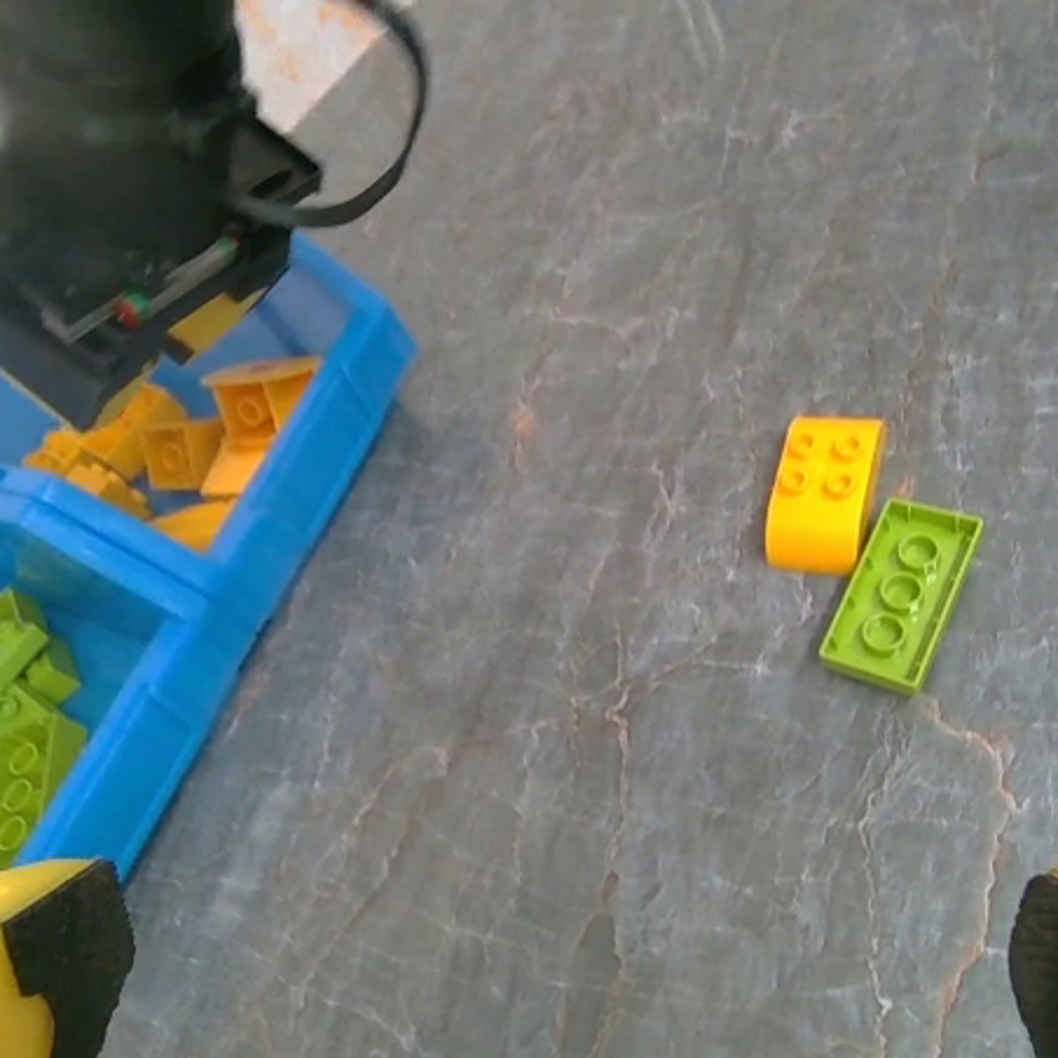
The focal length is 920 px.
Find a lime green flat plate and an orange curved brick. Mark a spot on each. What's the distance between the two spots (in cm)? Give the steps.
Lime green flat plate: pixel (900, 593), depth ≈ 30.3 cm
Orange curved brick: pixel (825, 488), depth ≈ 32.1 cm
Offset across the image ≈ 4.1 cm
Depth offset = 32.1 − 30.3 = 1.8 cm
Straight-line distance = √(offset across the image² + depth offset²) = √(4.1² + 1.8²) = 4.5 cm
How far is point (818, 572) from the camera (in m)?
0.326
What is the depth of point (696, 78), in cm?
50.7
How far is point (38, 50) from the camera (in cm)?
20.2
